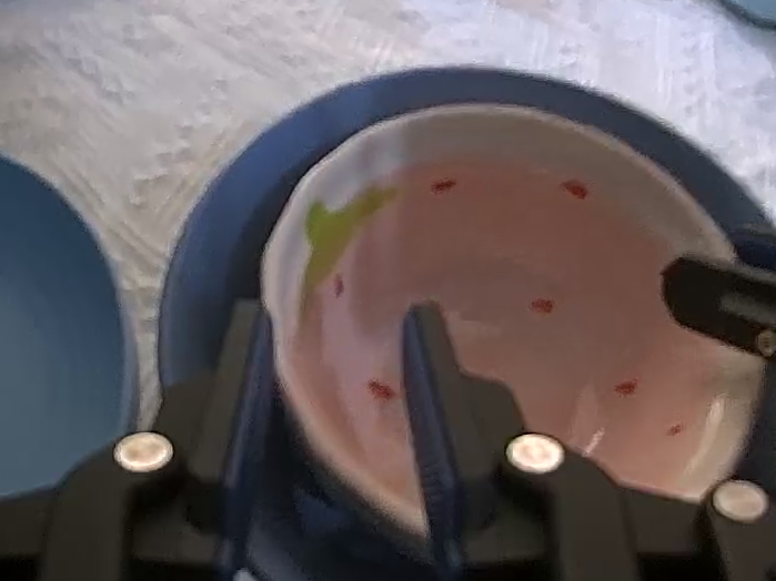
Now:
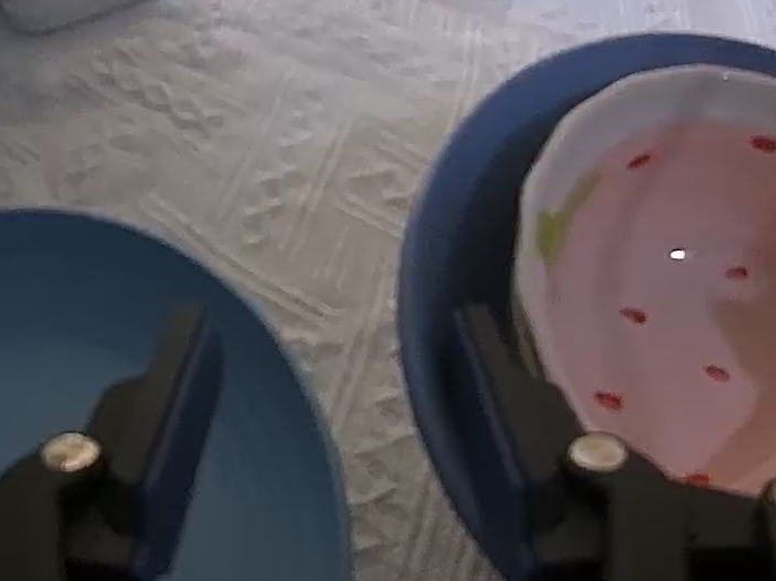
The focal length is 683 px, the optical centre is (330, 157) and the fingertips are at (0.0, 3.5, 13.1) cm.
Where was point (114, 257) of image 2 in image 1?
[16, 197]
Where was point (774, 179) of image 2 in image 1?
[582, 223]
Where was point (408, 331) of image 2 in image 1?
[173, 296]
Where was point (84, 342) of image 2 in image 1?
out of view
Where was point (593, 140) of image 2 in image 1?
[388, 157]
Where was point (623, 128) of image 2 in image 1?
[425, 151]
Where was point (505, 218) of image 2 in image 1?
[275, 213]
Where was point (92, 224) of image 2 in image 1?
[4, 166]
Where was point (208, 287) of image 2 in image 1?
[78, 232]
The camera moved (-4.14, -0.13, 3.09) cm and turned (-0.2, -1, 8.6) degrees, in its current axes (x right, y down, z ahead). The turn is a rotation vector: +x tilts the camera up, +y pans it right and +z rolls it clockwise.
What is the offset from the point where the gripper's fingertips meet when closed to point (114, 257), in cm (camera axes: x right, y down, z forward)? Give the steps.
Same point in image 1: (16, 197)
Lens distortion: too large to triangulate
Estimated depth ≈ 18.6 cm
Right of the camera ≈ -6.1 cm
Down from the camera ≈ 2.9 cm
From the fingertips = (right, down, depth) − fingertips = (-6.1, 2.9, 18.6) − (0.0, 3.5, 13.1) = (-6.1, -0.6, 5.5) cm
Is that point where the fingertips would close? no
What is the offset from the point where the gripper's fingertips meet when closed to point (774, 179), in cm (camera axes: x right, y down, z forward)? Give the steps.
Same point in image 1: (582, 223)
Lens distortion: too large to triangulate
Estimated depth ≈ 15.1 cm
Right of the camera ≈ 11.6 cm
Down from the camera ≈ 0.6 cm
From the fingertips = (right, down, depth) − fingertips = (11.6, 0.6, 15.1) − (0.0, 3.5, 13.1) = (11.6, -2.9, 2.0) cm
Is that point where the fingertips would close? no
